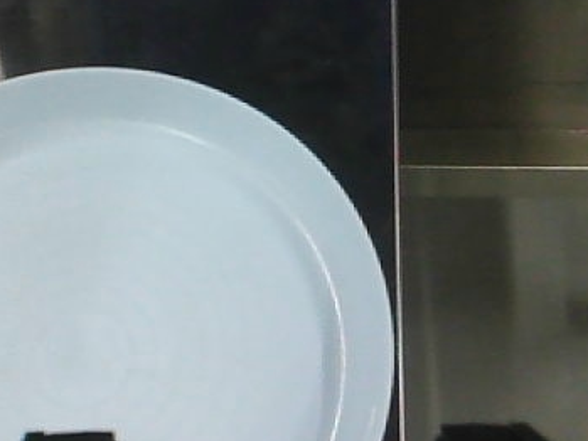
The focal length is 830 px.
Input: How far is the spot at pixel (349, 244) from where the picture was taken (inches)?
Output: 10.0 in.
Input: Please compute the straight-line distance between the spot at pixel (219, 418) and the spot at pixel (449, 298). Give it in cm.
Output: 86.1 cm.
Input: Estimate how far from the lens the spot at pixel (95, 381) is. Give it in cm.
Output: 25.1 cm.
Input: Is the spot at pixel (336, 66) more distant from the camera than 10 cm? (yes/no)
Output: Yes.
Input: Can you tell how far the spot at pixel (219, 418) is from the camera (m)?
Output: 0.245 m.
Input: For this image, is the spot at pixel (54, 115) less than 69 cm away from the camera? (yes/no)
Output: Yes.
